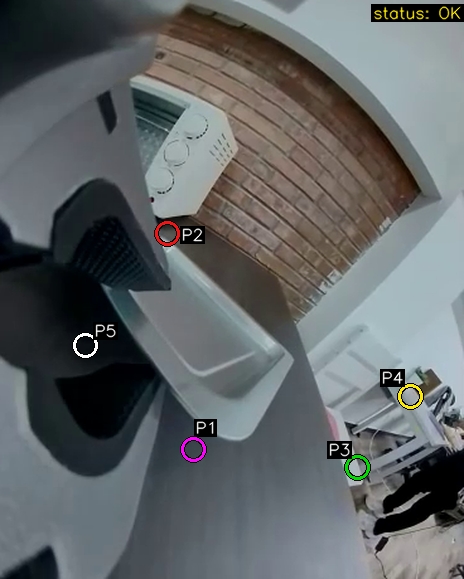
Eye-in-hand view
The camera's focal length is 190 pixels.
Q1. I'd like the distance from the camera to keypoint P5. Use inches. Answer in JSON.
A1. {"estimate_in": 5.4}

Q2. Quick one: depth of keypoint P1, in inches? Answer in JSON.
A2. {"estimate_in": 4.5}

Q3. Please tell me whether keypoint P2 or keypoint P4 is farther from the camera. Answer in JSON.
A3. {"estimate": "keypoint P4"}

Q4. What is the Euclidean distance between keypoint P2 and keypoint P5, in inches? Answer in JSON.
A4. {"estimate_in": 13.6}

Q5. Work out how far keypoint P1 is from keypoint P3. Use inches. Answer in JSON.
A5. {"estimate_in": 37.2}

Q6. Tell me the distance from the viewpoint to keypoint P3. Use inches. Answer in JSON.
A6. {"estimate_in": 19.5}

